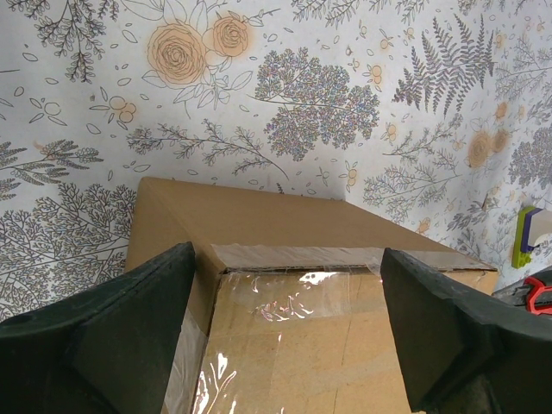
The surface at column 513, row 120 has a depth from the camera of 459 millimetres.
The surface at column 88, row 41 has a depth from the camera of 230 millimetres.
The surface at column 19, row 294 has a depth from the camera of 252 millimetres.
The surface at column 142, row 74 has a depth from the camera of 249 millimetres.
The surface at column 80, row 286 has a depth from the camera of 269 millimetres.
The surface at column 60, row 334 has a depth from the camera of 65 millimetres.
